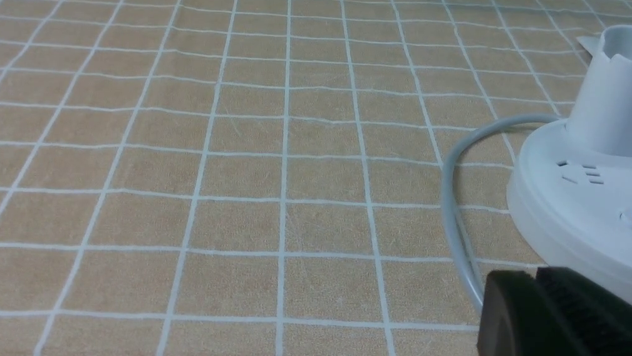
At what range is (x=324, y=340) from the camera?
0.847 feet

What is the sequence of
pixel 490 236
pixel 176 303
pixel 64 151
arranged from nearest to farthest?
pixel 176 303, pixel 490 236, pixel 64 151

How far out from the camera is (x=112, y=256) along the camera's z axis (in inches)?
11.44

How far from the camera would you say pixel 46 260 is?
287mm

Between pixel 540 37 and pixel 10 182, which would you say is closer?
pixel 10 182

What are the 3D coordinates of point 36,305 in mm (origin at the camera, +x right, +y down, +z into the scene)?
(-130, 59, 266)

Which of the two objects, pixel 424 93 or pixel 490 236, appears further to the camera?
pixel 424 93

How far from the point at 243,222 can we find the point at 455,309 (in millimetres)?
120

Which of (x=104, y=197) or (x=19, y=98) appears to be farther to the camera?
(x=19, y=98)

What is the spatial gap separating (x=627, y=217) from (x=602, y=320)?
21.4cm

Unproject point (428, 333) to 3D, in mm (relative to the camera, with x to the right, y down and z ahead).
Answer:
(52, 72, 264)

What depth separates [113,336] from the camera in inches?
10.04

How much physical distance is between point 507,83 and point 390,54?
0.317ft

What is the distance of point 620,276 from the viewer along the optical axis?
270mm

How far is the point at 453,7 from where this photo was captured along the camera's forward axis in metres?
0.553

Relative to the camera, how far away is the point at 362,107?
0.407m

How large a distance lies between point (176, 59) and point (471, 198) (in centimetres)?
25.4

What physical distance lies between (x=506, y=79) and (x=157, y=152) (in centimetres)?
27.4

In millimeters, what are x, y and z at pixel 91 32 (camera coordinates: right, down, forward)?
(-189, -123, 477)

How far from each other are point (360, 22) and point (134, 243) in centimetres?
31.1

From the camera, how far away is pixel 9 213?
31.1 centimetres

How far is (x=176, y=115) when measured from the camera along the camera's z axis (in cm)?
38.9

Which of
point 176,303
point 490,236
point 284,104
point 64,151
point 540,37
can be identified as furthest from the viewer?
point 540,37
